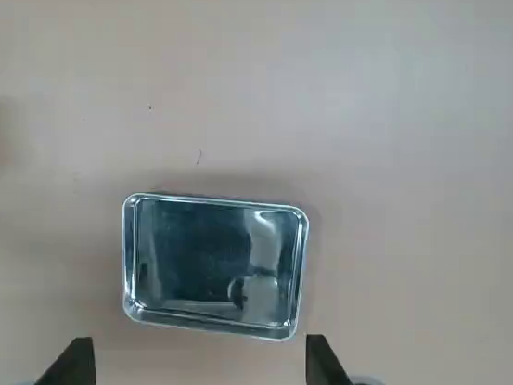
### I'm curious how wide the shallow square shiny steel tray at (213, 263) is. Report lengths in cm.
From the image, the width of the shallow square shiny steel tray at (213, 263) is estimated at 27.3 centimeters.

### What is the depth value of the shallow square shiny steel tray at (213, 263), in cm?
The image puts the shallow square shiny steel tray at (213, 263) at a depth of 53.6 centimeters.

